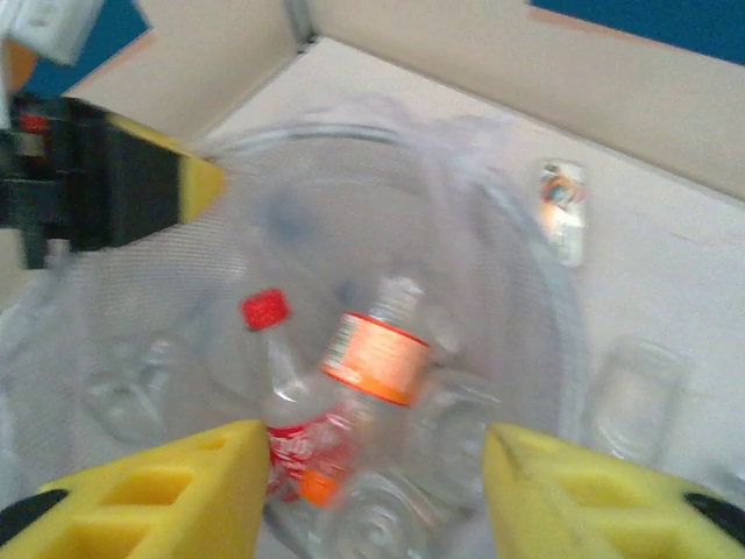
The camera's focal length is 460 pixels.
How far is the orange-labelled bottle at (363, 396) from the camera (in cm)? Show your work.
True size ≈ 13.9 cm
Edges: (336, 490), (403, 261)
Size in pixels = √((403 − 336)² + (490 − 261)²) = 239 px
Depth = focal length × true size ÷ size in pixels = 460 × 13.9 ÷ 239 = 26.8 cm
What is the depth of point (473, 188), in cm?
21.3
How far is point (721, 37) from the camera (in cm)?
42.0
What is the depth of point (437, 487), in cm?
22.6
